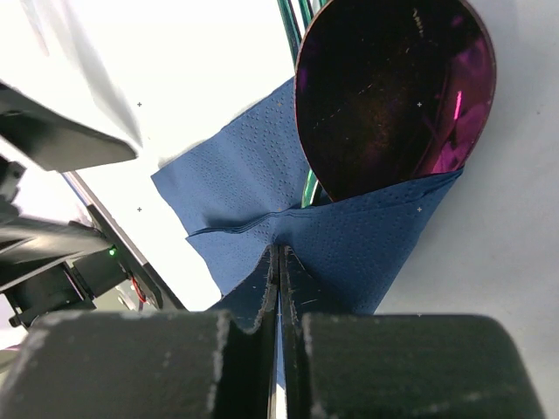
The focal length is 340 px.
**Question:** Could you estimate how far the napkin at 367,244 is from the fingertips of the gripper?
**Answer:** 5.1 cm.

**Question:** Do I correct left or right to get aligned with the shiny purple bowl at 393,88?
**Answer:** Right.

